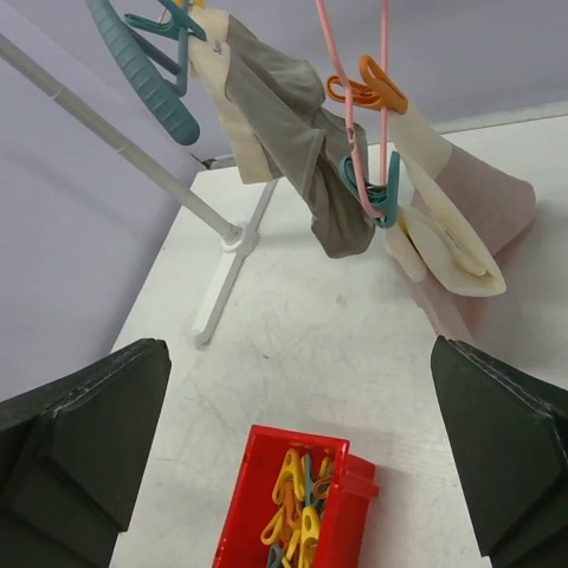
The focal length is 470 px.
Q: Pulling the teal clip at <382, 195> toward the side edge of the photo it's closest to: right or left?
A: right
Q: If the image centre were the origin and the x-axis pointed right, would the teal clip at <382, 195>'s x value be negative or positive?
A: positive
